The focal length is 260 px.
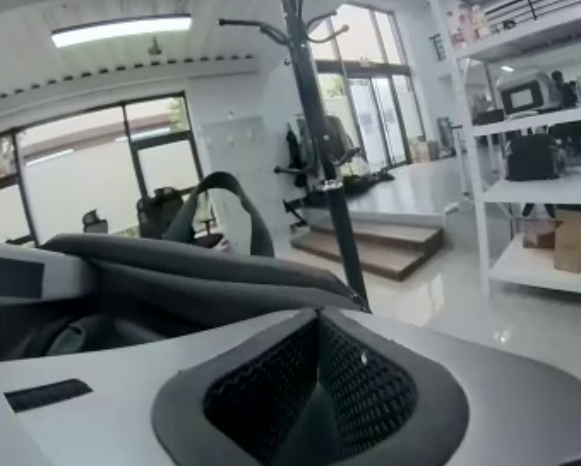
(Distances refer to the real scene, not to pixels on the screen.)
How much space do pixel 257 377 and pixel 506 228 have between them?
2.13 meters

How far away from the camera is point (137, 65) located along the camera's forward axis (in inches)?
108.45

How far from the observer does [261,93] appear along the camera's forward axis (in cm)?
359.2

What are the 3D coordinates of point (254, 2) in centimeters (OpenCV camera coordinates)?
(-43.4, -230.6, 199.4)

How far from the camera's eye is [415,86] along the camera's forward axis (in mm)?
4918

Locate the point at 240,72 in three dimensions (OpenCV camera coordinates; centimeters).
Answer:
(-79.5, -234.9, 336.6)

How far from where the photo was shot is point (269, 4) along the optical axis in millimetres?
2074

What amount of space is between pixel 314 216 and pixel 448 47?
295.3 cm

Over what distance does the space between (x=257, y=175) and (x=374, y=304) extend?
2407 mm

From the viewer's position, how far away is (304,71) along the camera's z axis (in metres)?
0.54

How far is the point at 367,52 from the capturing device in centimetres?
443.6

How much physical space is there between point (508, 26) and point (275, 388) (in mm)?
1905

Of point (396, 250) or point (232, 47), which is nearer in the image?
point (396, 250)

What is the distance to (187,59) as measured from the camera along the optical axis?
295.9 centimetres

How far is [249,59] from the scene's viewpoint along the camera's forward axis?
11.039 feet

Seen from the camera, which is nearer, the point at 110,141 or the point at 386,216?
the point at 386,216

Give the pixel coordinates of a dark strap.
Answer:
(292, 432)

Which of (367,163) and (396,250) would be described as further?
(367,163)
